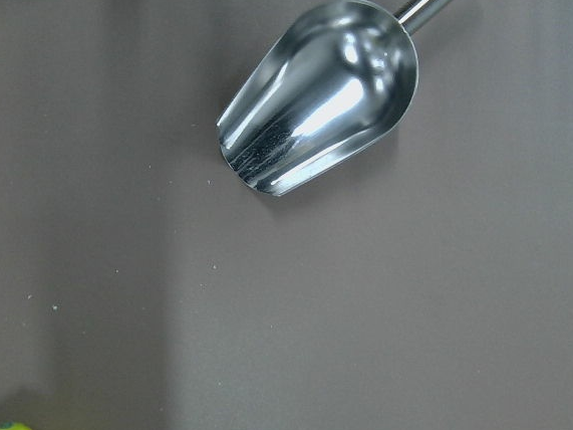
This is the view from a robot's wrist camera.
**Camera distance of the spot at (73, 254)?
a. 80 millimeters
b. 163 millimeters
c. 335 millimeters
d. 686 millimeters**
c

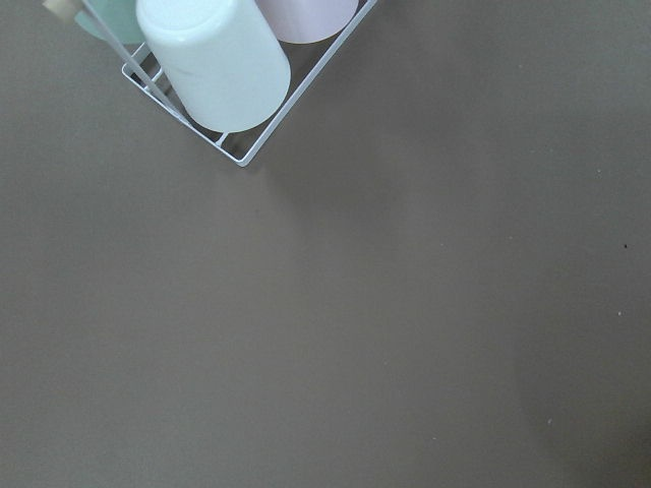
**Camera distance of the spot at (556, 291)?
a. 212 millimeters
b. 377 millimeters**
b

